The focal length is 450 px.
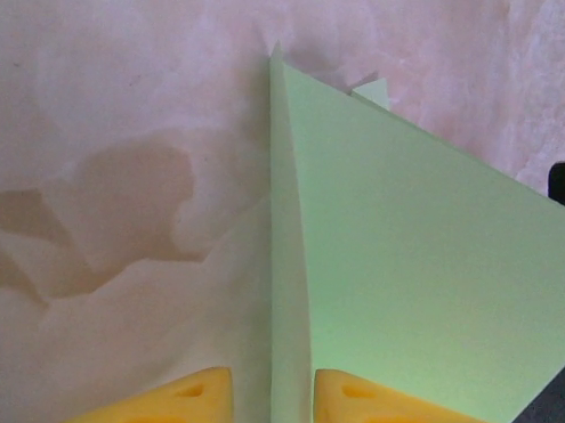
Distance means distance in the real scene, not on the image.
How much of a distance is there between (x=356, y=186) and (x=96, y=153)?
0.069 metres

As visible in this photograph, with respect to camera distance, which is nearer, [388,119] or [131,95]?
[131,95]

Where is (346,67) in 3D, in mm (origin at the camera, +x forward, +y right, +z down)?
(130, 18, -41)

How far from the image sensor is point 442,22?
0.563 ft

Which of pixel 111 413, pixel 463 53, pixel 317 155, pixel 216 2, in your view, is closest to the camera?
pixel 111 413

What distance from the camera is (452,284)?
12.8cm

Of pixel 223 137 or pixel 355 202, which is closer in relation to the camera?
pixel 223 137

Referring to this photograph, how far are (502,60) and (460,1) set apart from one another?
2.61 inches

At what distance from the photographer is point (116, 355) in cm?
8.7

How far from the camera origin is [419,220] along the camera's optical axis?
127mm

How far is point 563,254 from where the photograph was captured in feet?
0.441

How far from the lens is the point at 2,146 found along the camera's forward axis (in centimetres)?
6.6

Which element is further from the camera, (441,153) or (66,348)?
(441,153)

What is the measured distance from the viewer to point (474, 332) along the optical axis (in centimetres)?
12.9

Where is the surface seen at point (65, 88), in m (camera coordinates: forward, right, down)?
(0.072, -0.035, -0.020)

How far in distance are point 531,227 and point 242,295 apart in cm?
8.7

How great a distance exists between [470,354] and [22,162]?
0.122 metres

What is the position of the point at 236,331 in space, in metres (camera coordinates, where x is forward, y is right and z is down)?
(0.114, -0.012, 0.031)

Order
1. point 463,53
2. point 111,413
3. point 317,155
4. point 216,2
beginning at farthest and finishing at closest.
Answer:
1. point 463,53
2. point 317,155
3. point 216,2
4. point 111,413

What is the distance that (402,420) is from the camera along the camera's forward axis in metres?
0.070

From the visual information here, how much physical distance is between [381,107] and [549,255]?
66 millimetres

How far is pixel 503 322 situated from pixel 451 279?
0.83 inches

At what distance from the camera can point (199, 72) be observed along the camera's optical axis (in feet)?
0.299
